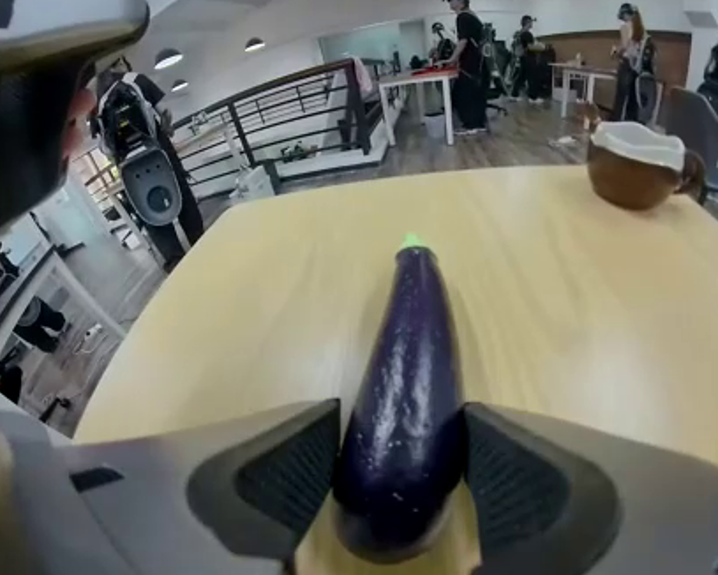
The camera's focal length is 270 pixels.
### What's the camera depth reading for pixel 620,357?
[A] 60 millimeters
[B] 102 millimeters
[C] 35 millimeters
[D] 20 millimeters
[B] 102 millimeters

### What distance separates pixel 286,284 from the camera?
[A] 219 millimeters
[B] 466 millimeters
[A] 219 millimeters

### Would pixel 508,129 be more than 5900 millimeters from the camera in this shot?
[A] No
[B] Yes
[A] No

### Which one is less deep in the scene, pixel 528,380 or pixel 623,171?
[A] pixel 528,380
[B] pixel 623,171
[A] pixel 528,380

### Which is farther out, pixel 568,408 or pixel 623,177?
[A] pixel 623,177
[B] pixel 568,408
[A] pixel 623,177

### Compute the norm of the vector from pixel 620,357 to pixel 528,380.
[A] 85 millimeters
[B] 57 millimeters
[B] 57 millimeters

